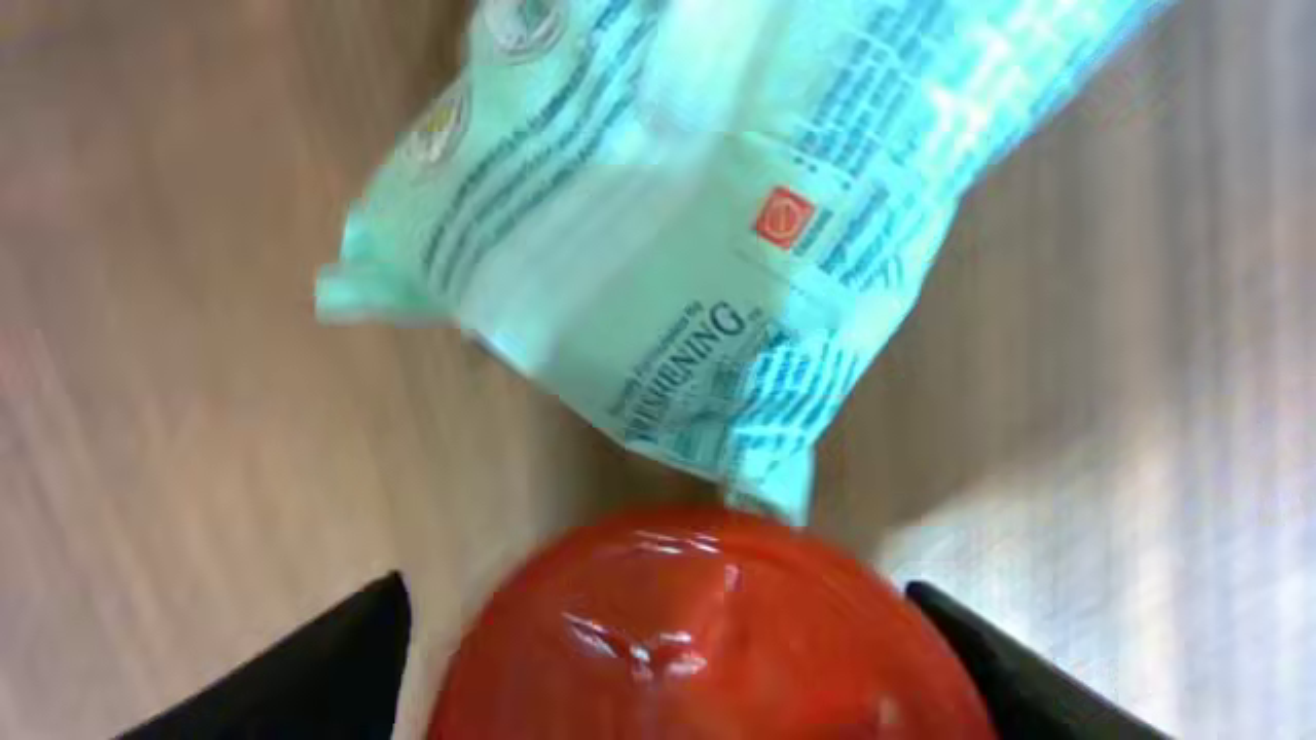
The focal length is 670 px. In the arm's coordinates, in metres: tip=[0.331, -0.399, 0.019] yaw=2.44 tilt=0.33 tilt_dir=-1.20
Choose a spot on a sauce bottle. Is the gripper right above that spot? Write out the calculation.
Sauce bottle: at (689, 638)
Where the gripper would land: (650, 612)
Error right in the picture ≈ 0.008 m
Error up in the picture ≈ 0.007 m (as if seen from straight overhead; perspective puts the point's pixel below the landing spot)
Picture right, in the arm's axes = (cos(yaw), sin(yaw)) = (cos(2.44), sin(2.44)) = (-0.764, 0.645)
Picture up, in the arm's axes = (-sin(yaw), cos(yaw)) = (-0.645, -0.764)
Move = error right × picture right + error up × picture up = 0.008 × (-0.764, 0.645) + 0.007 × (-0.645, -0.764) = (-0.011, 0.000) m
Goal = tip + move = (0.331, -0.399) + (-0.011, 0.000) = (0.320, -0.399) m
Distance to move = √((-0.011)² + 0.000²) = 0.011 m
Lined up (within 0.02 m)? 0.011 < 0.02, so yes
